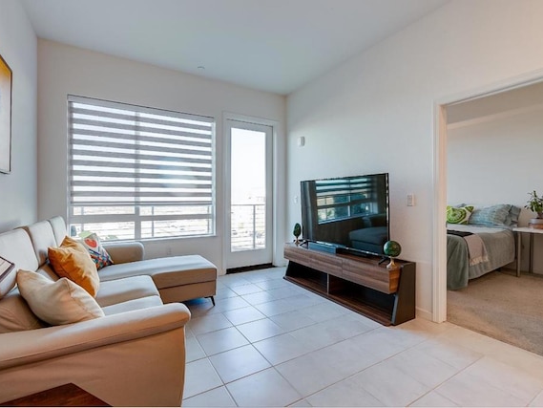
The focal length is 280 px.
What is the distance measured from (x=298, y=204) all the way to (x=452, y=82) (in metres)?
2.54

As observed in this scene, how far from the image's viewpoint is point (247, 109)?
4.23 m

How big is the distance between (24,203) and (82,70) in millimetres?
1648

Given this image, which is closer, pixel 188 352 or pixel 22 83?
pixel 188 352

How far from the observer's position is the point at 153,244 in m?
3.66

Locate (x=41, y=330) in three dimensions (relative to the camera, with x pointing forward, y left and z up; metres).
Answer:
(1.18, 0.95, -0.52)

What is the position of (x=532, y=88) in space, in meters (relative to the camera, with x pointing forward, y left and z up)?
(3.52, -3.46, 1.53)

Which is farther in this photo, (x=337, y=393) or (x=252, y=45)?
(x=252, y=45)

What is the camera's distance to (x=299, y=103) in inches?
167

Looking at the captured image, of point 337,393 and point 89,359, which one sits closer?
point 89,359

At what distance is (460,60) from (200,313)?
10.6ft

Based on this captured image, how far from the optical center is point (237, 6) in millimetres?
2422

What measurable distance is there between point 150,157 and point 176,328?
112 inches

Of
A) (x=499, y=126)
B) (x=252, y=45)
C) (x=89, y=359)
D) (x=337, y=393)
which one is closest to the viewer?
(x=89, y=359)

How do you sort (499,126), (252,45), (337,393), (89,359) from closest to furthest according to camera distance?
(89,359), (337,393), (252,45), (499,126)

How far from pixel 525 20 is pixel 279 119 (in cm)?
311

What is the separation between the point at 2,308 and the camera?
1179mm

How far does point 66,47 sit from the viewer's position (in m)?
3.15

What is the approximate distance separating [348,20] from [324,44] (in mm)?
453

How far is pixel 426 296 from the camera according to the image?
99.3 inches

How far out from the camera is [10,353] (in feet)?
3.34

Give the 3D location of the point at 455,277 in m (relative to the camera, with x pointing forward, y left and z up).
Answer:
(3.26, -2.24, -0.89)

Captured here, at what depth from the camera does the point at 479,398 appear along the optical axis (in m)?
1.49
